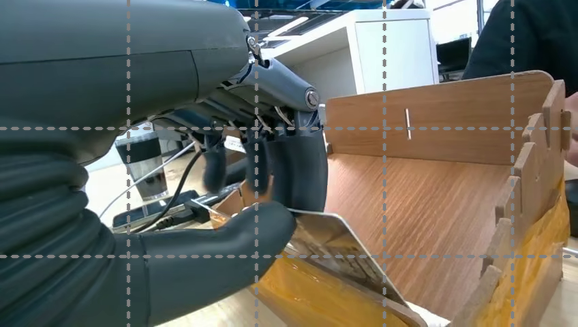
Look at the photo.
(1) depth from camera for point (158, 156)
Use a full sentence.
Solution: The photo places point (158, 156) at a depth of 62.4 centimeters.
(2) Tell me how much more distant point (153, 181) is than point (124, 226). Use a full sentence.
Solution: Along the optical axis, point (153, 181) is offset behind point (124, 226) by 17.7 centimeters.
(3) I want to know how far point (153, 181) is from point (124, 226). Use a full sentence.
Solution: Going straight from point (153, 181) to point (124, 226) covers 19.0 centimeters.
